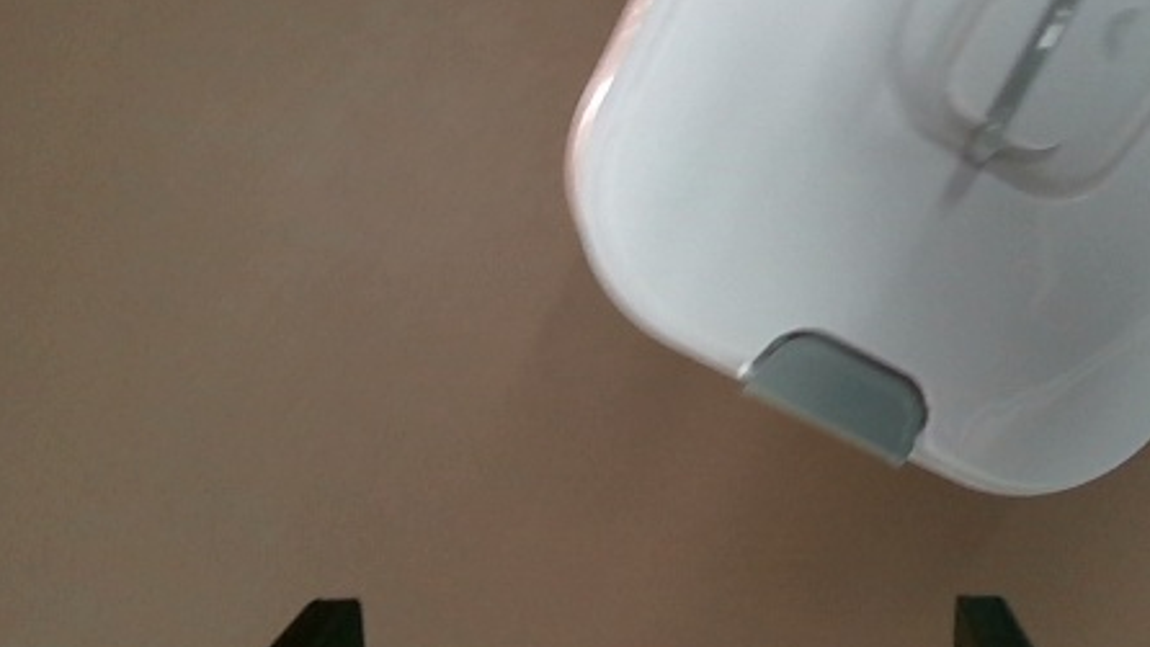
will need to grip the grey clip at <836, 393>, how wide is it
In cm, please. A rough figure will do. 3 cm
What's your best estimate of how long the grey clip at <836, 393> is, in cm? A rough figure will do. 6 cm
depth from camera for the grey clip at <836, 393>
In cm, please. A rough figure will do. 33 cm
